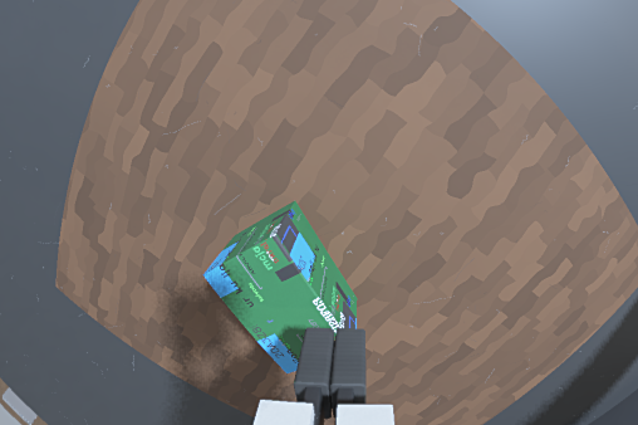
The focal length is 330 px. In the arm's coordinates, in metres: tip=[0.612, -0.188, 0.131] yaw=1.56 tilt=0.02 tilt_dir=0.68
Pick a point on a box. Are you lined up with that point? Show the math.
Box: pixel (281, 284)
Going straight down, the gripper lands at: (343, 258)
Offset right in the image: about -0.026 m
Offset up in the image: about 0.012 m (measured in the arm's xy plane; from this camera angle, the point appears below the landing spot)
Image right, in the arm's axes = (cos(yaw), sin(yaw)) = (cos(1.56), sin(1.56)) = (0.011, 1.000)
Image up, in the arm's axes = (-sin(yaw), cos(yaw)) = (-1.000, 0.011)
Move = offset right * image right + offset up * image up = -0.026 * (0.011, 1.000) + 0.012 * (-1.000, 0.011) = (-0.012, -0.026) m
Goal = tip + move = (0.612, -0.188) + (-0.012, -0.026) = (0.600, -0.214) m
Distance to move = sqrt((-0.012)^2 + (-0.026)^2) = 0.029 m
Lined up (within 0.02 m)? 0.029 >= 0.02, so no
